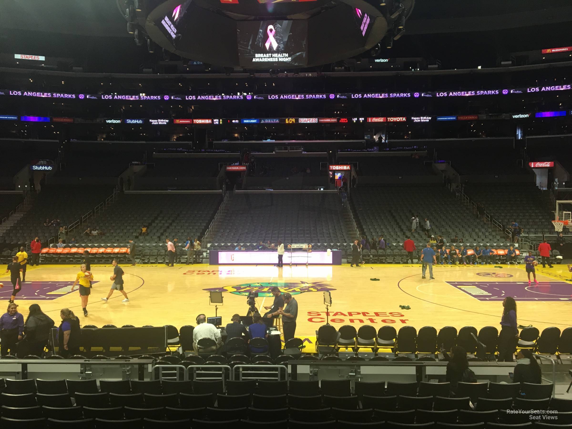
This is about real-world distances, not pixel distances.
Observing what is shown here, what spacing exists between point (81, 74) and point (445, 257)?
3454cm

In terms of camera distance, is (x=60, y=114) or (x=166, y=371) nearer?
(x=166, y=371)

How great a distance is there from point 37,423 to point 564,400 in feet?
20.7

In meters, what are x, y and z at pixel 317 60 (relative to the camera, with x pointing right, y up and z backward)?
(0.72, 3.50, -9.82)

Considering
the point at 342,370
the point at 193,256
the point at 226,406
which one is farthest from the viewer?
the point at 193,256

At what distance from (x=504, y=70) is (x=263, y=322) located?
37.9m

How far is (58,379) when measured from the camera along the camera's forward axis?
22.2ft

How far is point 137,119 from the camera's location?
40.9 m

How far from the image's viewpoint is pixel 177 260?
25.2 m

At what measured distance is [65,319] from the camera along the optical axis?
27.5 ft

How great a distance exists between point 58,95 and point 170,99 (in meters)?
9.62

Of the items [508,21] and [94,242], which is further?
[508,21]

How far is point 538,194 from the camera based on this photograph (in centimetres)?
3175

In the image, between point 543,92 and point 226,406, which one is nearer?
point 226,406

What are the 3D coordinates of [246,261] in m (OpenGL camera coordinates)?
(-2.25, -2.69, -24.62)

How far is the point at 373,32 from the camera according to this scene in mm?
9062

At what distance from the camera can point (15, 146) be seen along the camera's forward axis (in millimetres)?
39812

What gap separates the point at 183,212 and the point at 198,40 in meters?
22.0

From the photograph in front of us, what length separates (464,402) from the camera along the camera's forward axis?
18.1 ft

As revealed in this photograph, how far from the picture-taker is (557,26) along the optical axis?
122ft

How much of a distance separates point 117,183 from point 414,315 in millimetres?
30287

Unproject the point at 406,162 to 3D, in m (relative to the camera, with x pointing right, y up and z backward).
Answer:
(10.68, 4.60, -38.19)

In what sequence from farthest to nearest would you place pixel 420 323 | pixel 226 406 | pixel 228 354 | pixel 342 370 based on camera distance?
pixel 420 323 > pixel 228 354 > pixel 342 370 > pixel 226 406
